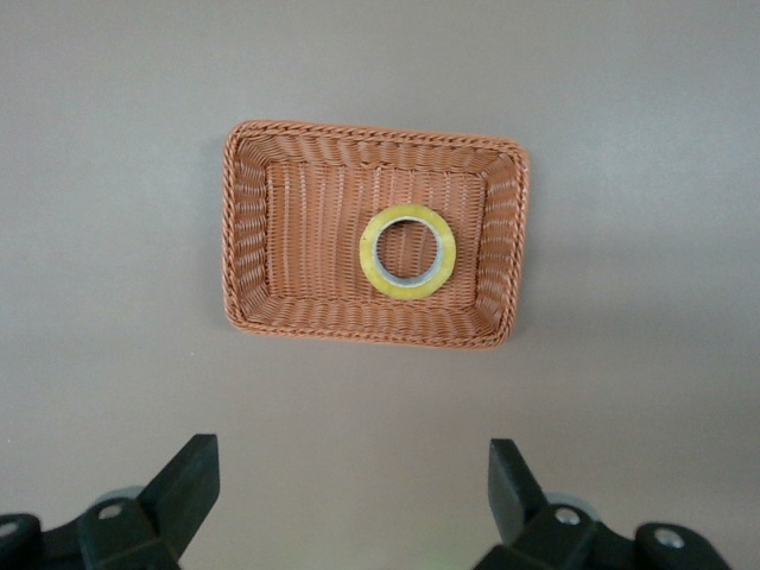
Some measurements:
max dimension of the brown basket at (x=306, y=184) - 34.4 centimetres.
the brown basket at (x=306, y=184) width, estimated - 24.5 centimetres.
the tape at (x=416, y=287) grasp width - 11.3 centimetres.
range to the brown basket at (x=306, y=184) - 57.7 centimetres.
